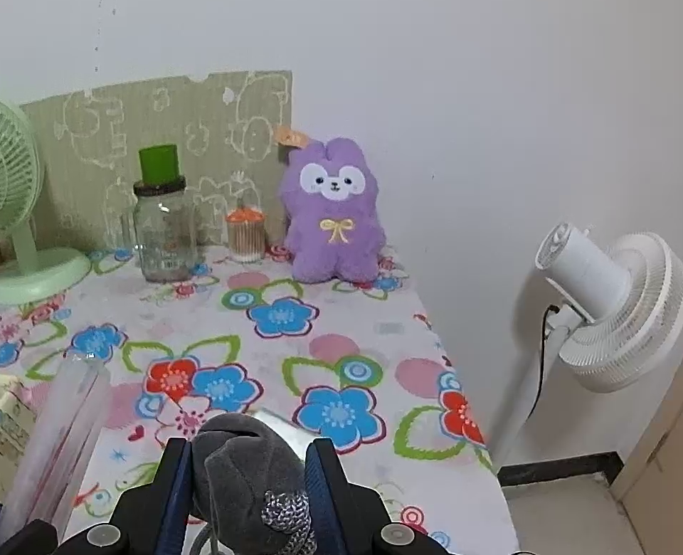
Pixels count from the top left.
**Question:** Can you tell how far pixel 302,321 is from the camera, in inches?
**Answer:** It's about 19.6 in away.

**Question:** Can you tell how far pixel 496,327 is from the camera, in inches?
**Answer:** It's about 33.3 in away.

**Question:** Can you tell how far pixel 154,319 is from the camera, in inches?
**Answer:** It's about 19.0 in away.

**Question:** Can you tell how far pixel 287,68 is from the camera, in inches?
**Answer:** It's about 23.8 in away.

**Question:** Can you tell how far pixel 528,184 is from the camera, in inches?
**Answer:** It's about 28.6 in away.

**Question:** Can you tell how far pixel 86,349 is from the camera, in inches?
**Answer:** It's about 16.6 in away.

